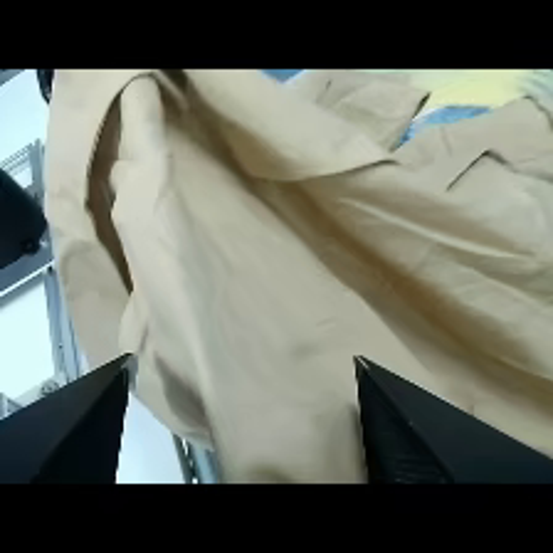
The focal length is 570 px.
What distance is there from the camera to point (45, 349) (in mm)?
609

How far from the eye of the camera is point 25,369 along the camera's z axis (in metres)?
0.606

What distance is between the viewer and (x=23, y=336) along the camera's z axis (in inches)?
25.14

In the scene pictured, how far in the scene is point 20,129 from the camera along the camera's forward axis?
3.156 ft

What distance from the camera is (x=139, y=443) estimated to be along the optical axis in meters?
0.481

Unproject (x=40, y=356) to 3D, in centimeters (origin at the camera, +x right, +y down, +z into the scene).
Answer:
(-21.4, 5.3, 60.6)

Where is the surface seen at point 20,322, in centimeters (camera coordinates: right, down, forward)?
(-25.4, 1.7, 65.5)

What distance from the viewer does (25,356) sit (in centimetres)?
61.8

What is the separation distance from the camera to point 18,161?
0.887 m

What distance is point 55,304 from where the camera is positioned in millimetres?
643

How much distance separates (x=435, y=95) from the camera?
21.74 inches
